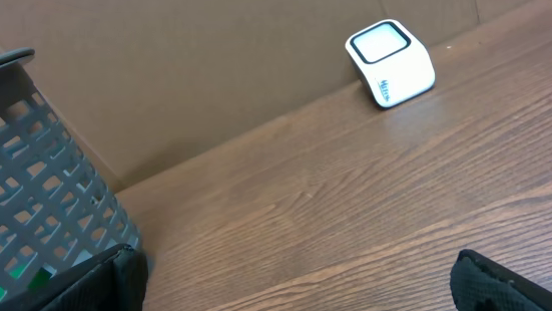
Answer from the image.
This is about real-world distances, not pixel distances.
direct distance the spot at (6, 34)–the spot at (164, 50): 0.28 m.
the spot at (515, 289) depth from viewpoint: 0.07 m.
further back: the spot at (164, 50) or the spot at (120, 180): The spot at (120, 180).
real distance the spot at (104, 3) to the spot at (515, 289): 0.66 m.
